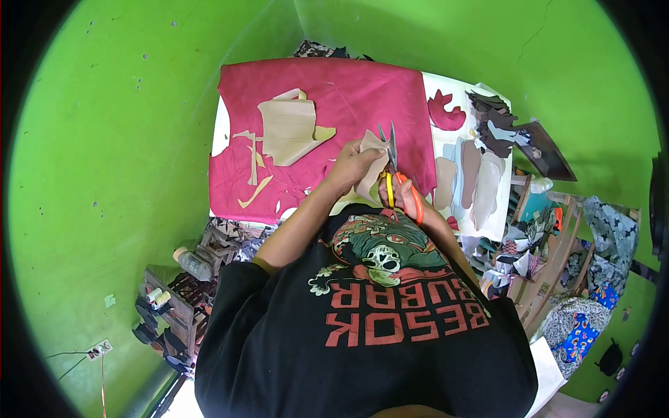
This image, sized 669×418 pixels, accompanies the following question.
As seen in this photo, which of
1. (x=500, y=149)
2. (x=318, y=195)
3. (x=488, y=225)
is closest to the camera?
(x=318, y=195)

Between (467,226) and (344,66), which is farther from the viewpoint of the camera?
(467,226)

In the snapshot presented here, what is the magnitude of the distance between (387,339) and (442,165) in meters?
0.66

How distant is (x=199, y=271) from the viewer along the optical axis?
98.6 cm

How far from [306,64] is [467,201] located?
766mm

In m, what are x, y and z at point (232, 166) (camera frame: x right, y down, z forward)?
(-0.383, -0.145, 0.691)

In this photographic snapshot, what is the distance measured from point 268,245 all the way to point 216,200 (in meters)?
0.47

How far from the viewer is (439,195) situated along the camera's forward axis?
69.3 cm

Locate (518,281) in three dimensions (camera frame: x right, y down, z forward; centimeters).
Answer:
(92.7, 39.0, 77.4)

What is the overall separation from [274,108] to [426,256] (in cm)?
65.2

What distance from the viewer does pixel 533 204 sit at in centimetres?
78.5

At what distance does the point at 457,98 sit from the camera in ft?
2.12

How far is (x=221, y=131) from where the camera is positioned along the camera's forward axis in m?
0.66

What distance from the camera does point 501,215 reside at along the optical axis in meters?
0.68

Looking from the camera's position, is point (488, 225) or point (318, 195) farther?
point (488, 225)

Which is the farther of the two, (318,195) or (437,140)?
(437,140)

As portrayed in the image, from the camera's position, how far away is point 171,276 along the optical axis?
45.35 inches

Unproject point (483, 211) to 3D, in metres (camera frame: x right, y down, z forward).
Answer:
(0.549, 0.019, 0.684)

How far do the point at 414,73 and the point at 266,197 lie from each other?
2.286ft

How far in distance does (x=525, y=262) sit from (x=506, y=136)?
0.67m

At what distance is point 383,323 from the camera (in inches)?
7.00

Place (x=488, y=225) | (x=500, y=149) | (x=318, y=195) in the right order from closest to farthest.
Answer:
(x=318, y=195) → (x=500, y=149) → (x=488, y=225)

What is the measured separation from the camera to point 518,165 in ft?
4.39
